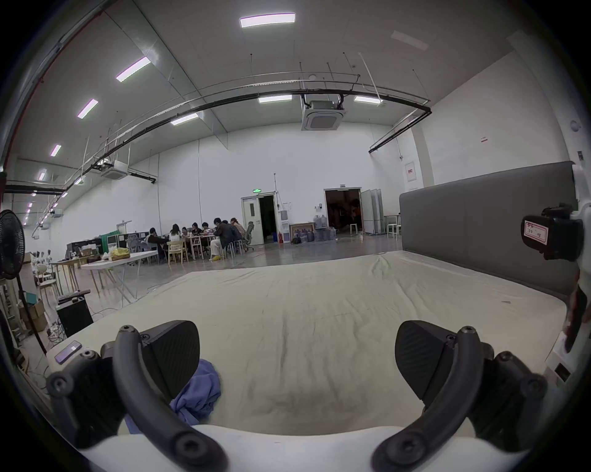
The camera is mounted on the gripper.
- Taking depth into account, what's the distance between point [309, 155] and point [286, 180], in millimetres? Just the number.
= 1531
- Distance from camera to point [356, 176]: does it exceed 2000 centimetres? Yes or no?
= no
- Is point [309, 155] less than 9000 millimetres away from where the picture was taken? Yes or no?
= yes
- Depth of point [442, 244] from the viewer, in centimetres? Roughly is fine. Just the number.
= 89
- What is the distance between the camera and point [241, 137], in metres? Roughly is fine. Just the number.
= 6.76
